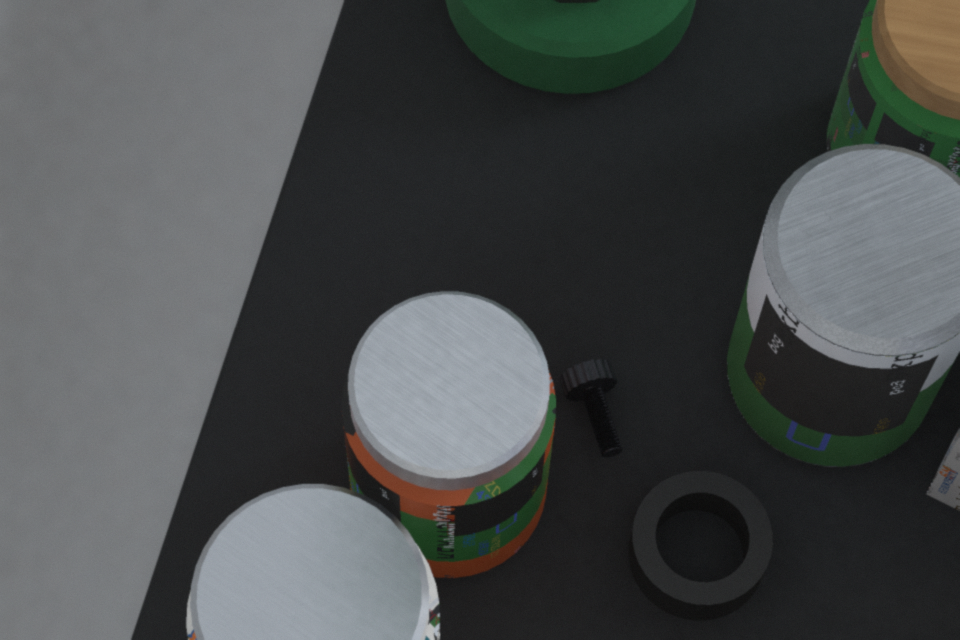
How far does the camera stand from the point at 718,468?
31.76 inches

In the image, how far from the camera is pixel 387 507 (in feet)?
2.408

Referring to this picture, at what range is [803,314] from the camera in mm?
713

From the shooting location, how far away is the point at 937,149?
0.779 m

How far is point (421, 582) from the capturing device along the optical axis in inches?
24.97

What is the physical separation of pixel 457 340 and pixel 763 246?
0.102m

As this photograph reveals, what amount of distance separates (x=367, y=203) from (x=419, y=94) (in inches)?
1.96

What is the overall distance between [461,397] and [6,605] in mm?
647

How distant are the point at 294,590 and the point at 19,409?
2.012ft

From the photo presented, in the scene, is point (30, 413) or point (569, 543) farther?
point (30, 413)

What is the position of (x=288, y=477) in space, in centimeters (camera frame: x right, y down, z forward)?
(-6.7, 5.5, 80.3)

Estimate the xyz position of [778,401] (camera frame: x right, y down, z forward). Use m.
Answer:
(0.101, 0.027, 0.772)

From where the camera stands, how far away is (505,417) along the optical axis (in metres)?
0.704

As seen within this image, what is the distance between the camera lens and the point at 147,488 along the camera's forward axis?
5.152 feet

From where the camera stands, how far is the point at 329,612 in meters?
0.630

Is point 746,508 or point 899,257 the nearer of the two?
point 899,257

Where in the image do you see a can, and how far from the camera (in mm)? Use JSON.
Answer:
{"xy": [850, 306], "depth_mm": 712}

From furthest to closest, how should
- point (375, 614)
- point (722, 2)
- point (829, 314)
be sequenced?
point (722, 2), point (829, 314), point (375, 614)
